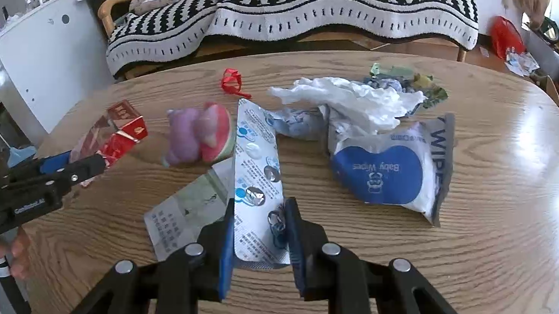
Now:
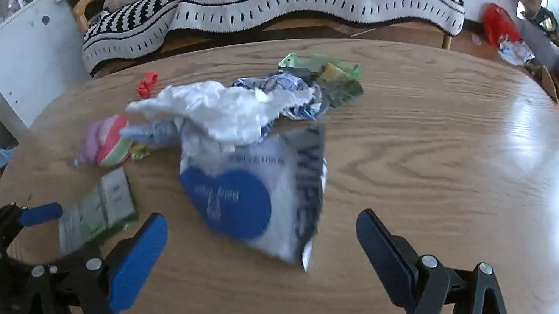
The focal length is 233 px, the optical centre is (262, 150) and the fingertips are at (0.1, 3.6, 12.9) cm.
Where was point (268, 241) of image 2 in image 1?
[419, 201]
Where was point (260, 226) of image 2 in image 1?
[416, 189]
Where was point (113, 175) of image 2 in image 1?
[232, 163]
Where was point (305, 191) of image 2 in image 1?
[436, 163]
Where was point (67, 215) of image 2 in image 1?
[158, 210]
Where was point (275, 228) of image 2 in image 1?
[424, 190]
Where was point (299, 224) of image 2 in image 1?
[436, 186]
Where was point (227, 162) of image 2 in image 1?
[390, 141]
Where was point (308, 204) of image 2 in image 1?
[439, 172]
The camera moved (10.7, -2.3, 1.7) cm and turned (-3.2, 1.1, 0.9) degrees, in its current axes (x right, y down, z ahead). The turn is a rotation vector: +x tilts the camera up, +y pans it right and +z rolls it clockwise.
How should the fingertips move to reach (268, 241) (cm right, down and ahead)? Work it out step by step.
Match in image 1: (419, 201)
Lens distortion: too large to triangulate
Depth ≈ 12.3 cm
Right of the camera ≈ 0.3 cm
Down from the camera ≈ 5.1 cm
From the fingertips = (right, down, depth) - fingertips = (0.3, 5.1, 12.3) - (0.1, 3.6, 12.9) = (0.2, 1.5, -0.6) cm
If I closed now, would that point be between the fingertips? maybe
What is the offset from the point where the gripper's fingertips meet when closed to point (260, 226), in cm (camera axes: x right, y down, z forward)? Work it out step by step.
Match in image 1: (416, 189)
Lens distortion: too large to triangulate
Depth ≈ 12.5 cm
Right of the camera ≈ -0.1 cm
Down from the camera ≈ 4.3 cm
From the fingertips = (right, down, depth) - fingertips = (-0.1, 4.3, 12.5) - (0.1, 3.6, 12.9) = (-0.2, 0.7, -0.4) cm
If I closed now, would that point be between the fingertips? yes
